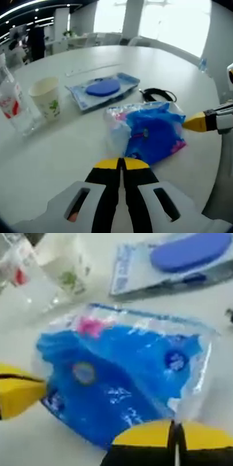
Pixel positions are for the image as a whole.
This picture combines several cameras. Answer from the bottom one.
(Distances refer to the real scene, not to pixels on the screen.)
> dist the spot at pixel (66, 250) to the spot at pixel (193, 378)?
23.1 cm
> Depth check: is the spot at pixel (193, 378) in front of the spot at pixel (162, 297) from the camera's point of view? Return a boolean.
true
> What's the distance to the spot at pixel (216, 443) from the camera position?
8.5 cm
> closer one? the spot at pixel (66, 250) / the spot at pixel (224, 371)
the spot at pixel (224, 371)
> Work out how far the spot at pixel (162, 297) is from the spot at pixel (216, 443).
20.2 cm
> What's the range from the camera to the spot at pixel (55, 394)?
19.6 cm
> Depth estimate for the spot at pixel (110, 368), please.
15.6 cm
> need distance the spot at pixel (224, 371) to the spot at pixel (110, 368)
8.9 cm
